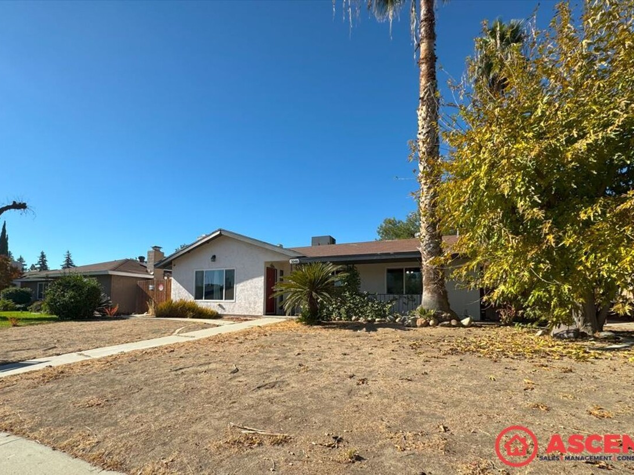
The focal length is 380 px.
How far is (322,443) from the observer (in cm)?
341

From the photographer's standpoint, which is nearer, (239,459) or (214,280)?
(239,459)

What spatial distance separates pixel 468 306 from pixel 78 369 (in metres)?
12.4

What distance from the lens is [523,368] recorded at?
570 centimetres

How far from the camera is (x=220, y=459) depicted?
3.23m

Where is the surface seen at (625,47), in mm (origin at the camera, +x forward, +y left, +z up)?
(6328, -5129, 3161)

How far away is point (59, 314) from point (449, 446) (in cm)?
1855

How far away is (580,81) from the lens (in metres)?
6.73

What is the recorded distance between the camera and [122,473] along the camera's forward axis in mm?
3118

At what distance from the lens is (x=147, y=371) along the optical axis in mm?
6406

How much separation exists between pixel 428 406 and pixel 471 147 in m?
5.21

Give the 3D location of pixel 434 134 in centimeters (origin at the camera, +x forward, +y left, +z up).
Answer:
(1141, -351, 310)

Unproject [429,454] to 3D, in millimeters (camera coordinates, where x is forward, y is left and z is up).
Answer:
(3117, -921, -1778)

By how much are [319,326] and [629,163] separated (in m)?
8.28

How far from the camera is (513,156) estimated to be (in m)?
6.53

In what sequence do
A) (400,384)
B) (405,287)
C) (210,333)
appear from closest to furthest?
(400,384) < (210,333) < (405,287)

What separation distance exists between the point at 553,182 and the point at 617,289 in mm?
2273

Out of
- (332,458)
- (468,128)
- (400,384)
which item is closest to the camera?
(332,458)

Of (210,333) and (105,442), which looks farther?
(210,333)

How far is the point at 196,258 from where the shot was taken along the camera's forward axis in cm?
1944

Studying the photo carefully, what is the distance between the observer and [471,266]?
8.50 meters

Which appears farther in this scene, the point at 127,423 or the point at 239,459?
the point at 127,423

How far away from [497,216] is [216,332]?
8461mm
